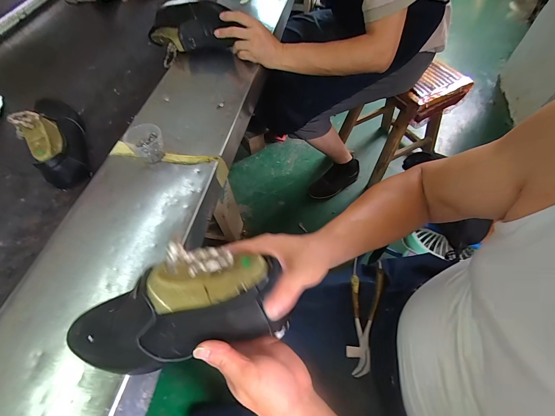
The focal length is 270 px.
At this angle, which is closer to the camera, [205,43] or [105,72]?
[205,43]

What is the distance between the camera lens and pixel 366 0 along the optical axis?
58.8 centimetres

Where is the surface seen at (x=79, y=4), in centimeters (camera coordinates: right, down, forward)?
(-74.8, -77.2, 103.1)

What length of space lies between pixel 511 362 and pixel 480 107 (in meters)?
1.87

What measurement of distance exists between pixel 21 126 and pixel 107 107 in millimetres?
210

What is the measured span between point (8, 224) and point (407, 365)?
2.333 feet

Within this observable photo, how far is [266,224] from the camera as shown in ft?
3.97

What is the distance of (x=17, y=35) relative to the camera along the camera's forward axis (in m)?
0.98

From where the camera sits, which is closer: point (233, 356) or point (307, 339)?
point (233, 356)

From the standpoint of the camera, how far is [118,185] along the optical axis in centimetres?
50.4

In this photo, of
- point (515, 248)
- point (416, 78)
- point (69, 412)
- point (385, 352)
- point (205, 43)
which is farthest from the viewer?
point (416, 78)

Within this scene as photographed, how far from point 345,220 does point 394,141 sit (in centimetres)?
91.0

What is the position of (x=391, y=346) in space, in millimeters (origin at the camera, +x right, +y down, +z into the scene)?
(191, 231, 456)

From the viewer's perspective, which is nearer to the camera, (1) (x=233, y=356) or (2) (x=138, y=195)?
(1) (x=233, y=356)

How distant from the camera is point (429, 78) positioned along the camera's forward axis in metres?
0.99

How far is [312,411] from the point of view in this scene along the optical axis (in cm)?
27.2

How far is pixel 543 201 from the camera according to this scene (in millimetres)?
231

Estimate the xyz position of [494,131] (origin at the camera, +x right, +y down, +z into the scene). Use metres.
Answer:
(1.237, -0.439, 1.553)

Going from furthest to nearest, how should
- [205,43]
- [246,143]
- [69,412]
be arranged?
1. [246,143]
2. [205,43]
3. [69,412]

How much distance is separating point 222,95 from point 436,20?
67.0cm

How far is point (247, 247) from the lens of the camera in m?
0.30

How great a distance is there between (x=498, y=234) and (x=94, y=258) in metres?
0.53

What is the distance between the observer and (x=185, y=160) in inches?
20.41
